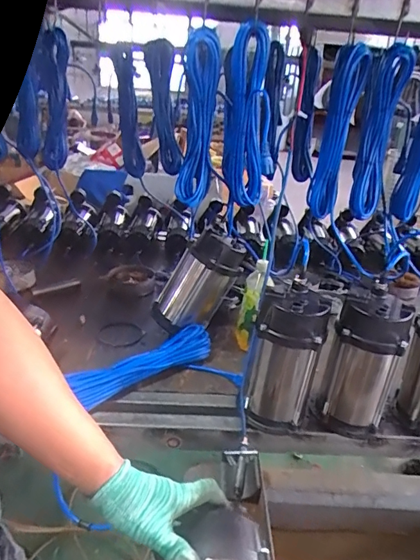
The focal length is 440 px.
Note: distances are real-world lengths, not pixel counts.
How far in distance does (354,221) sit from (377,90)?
67.3cm

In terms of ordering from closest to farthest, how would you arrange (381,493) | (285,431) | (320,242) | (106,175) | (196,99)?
(381,493) → (285,431) → (196,99) → (320,242) → (106,175)

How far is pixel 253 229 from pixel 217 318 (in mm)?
658

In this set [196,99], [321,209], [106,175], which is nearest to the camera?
[196,99]

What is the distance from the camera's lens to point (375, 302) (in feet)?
2.417

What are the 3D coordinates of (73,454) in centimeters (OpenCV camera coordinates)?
(-14.2, 18.2, 46.4)

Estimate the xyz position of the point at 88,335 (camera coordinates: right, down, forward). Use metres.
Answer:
(-0.291, 0.133, 1.063)

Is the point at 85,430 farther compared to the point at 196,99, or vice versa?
the point at 196,99

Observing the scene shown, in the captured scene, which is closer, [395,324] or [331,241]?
[395,324]

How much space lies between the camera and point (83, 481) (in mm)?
474

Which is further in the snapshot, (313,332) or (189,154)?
(189,154)

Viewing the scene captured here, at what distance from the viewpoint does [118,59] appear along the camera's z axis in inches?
48.72

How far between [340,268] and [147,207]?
726mm

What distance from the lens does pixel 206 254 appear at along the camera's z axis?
0.978 meters

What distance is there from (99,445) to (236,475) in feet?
0.992

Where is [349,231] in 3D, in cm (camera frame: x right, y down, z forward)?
(51.1, -17.8, 163.4)

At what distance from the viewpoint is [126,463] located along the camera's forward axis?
49.7 centimetres

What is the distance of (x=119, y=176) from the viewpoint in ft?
6.995

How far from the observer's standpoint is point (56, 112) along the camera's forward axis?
1.214 m

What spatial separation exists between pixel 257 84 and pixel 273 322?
1.546 ft

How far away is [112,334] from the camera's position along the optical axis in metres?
1.066

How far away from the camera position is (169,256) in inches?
61.78

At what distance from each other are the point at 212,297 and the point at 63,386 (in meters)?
0.657
